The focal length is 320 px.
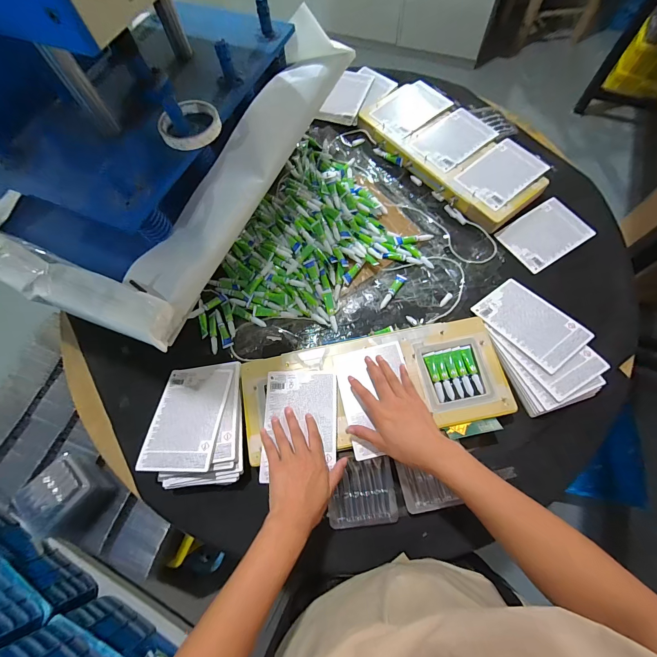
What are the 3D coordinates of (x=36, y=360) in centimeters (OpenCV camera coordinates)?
(-66.7, 7.3, 74.0)

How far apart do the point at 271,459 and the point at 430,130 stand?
0.761m

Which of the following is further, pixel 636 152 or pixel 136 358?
pixel 636 152

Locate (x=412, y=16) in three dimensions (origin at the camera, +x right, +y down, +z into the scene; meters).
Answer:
(0.500, -1.859, 1.928)

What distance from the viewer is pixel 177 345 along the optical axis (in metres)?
0.601

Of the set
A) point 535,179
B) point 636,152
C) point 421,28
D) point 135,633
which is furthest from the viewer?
point 421,28

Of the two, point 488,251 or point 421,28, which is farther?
point 421,28

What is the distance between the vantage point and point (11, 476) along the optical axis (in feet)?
2.157

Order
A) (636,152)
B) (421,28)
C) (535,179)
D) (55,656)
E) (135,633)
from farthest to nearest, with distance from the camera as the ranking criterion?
(421,28) > (636,152) > (535,179) > (135,633) > (55,656)

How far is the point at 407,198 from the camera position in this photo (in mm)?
719

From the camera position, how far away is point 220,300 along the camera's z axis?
632mm

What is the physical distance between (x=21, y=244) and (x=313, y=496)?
22.90 inches

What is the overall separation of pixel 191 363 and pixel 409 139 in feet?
2.202

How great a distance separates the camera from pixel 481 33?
189.3 centimetres

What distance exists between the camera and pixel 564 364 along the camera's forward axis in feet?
1.764

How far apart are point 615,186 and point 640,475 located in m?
1.463

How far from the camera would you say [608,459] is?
1.190 m

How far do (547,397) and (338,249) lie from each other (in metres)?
0.440

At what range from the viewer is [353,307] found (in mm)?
624

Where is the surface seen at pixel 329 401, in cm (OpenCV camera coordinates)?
(0.2, 11.6, 51.8)

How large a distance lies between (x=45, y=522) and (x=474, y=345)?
0.780 m

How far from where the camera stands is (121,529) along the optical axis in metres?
0.610

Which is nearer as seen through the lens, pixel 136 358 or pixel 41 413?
pixel 136 358
